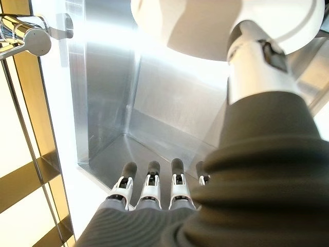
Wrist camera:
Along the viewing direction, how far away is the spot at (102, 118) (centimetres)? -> Roughly 47.5cm.
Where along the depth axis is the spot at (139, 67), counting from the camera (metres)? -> Roughly 0.481m.
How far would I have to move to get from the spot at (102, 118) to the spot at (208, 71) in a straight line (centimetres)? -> Roughly 33.4cm.
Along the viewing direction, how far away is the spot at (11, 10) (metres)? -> Roughly 0.266m.
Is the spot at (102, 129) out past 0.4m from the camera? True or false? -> True.
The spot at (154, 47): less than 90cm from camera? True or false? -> True.
